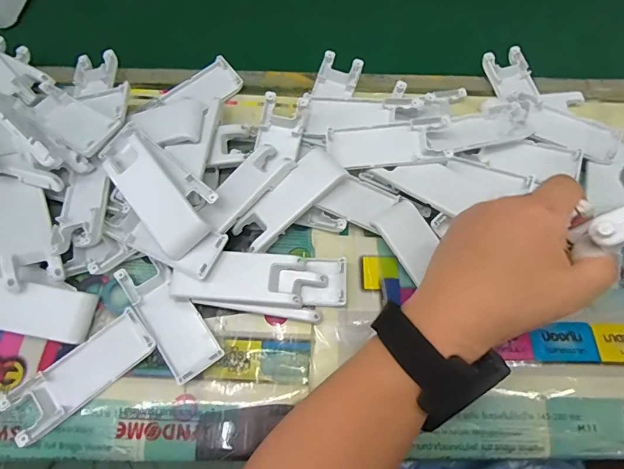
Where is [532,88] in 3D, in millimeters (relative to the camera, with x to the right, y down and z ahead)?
(221, -146, 420)

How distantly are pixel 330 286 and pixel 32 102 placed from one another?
31.0 cm

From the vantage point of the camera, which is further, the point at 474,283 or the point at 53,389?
the point at 53,389

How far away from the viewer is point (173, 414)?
0.31 metres

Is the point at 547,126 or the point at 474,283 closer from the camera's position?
the point at 474,283

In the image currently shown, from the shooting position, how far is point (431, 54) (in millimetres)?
662

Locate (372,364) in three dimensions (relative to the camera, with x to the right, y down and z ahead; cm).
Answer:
(3.6, 7.6, 24.7)

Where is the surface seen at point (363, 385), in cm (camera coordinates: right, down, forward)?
(3.0, 8.7, 24.3)

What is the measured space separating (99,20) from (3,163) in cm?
26.3

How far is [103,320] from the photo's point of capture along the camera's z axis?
0.34 m

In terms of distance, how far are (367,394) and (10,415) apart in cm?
25.6

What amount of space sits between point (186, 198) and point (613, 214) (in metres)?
0.28

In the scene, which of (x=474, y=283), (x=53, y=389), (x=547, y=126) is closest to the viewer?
(x=474, y=283)

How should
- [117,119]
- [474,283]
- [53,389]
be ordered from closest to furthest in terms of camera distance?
[474,283], [53,389], [117,119]

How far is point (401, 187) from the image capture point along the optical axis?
1.194ft

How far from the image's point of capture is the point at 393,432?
0.24m

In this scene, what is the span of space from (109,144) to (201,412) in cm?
22.3

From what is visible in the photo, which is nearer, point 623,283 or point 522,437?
point 522,437

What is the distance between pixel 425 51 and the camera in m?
0.66

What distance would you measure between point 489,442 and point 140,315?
0.920 ft

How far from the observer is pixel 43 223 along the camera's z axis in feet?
1.12

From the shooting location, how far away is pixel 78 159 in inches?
13.88

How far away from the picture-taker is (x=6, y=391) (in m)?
0.31
